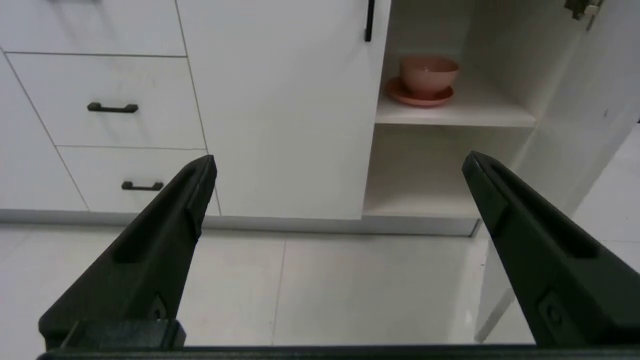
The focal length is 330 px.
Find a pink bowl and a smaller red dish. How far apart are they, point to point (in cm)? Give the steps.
Pink bowl: at (423, 81), depth ≈ 79.3 cm
Smaller red dish: at (398, 93), depth ≈ 82.2 cm
Difference across the image ≈ 5.8 cm
Depth difference = 82.2 - 79.3 = 2.9 cm
Total distance = √(difference across the image² + depth difference²) = √(5.8² + 2.9²) = 6.5 cm
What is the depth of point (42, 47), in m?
0.67
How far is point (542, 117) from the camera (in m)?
0.74
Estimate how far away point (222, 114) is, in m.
0.73
